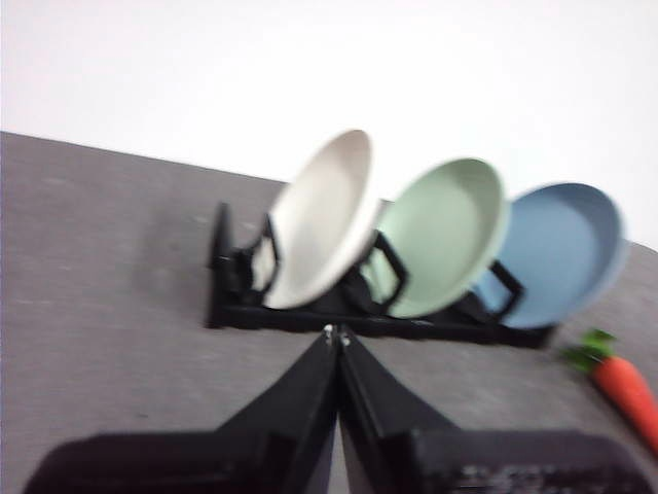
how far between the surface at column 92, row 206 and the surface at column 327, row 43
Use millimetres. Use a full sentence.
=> The Euclidean distance from the surface at column 92, row 206 to the surface at column 327, row 43 measures 430 millimetres.
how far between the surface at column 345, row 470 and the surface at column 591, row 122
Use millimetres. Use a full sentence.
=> The Euclidean distance from the surface at column 345, row 470 to the surface at column 591, row 122 measures 875 millimetres.
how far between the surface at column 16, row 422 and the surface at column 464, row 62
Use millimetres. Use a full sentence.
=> The Euclidean distance from the surface at column 16, row 422 to the surface at column 464, row 62 measures 795 millimetres.
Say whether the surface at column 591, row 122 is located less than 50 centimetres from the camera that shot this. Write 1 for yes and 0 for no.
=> 0
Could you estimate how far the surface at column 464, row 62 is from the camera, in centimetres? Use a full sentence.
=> From the viewpoint of this photo, the surface at column 464, row 62 is 81.3 centimetres away.
